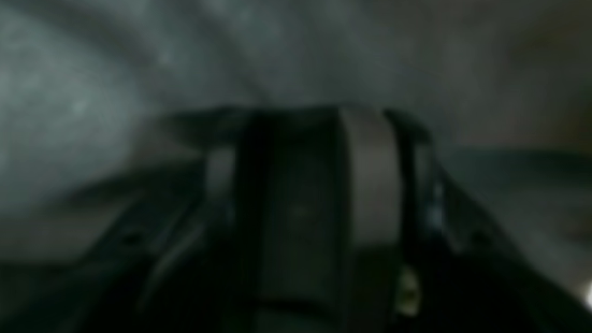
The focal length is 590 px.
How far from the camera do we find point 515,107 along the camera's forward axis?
137mm

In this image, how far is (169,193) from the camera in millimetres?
95

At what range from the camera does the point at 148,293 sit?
7.8cm

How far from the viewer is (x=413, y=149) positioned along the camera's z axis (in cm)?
9.3

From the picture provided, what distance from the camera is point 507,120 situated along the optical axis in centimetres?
13.7

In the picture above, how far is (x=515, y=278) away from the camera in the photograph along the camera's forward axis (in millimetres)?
75

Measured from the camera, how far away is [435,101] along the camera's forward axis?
13.5 centimetres

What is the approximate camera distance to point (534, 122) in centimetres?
13.7

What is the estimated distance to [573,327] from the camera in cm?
6.6
